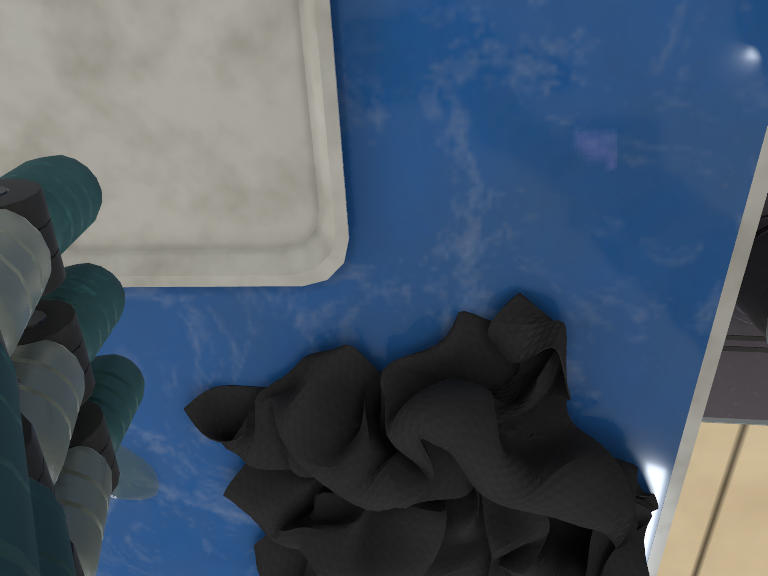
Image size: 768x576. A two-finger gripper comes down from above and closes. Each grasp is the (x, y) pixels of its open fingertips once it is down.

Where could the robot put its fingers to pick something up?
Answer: [[477, 305], [580, 343]]

